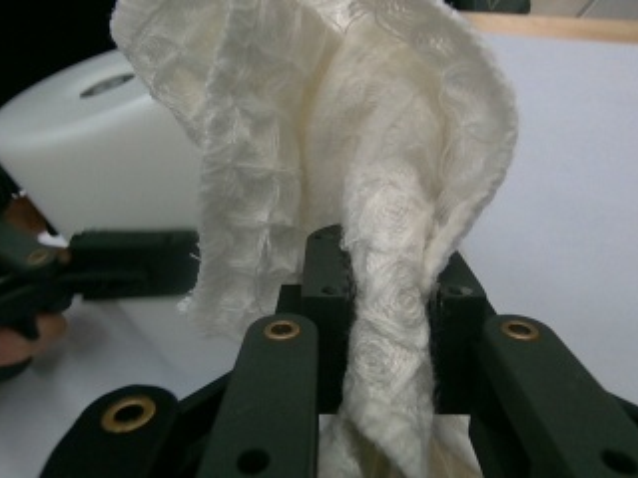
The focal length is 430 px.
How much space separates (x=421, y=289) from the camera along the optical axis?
0.271 feet

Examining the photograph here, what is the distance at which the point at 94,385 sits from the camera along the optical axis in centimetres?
22.5

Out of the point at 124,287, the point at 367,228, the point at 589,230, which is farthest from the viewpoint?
the point at 589,230

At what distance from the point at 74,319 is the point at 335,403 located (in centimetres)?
23.6

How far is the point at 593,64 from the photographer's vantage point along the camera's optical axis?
0.318 m

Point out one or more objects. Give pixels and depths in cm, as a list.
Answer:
- cloth (357,170): 9.4 cm

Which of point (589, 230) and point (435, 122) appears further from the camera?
point (589, 230)

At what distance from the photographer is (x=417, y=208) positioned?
0.088 m

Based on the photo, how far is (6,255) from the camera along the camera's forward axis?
13.0 centimetres

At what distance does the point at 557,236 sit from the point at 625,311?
0.050m

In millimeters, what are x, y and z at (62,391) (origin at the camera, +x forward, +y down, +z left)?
(228, 78, 131)

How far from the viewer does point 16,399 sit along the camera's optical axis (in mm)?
231

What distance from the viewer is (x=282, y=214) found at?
10.2 centimetres

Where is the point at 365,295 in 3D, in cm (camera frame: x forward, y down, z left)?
(8.2, 1.1, -0.9)

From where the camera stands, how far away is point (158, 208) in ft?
0.484

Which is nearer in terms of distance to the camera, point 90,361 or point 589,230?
point 589,230

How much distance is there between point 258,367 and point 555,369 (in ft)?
0.140

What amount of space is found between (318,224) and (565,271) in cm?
15.1
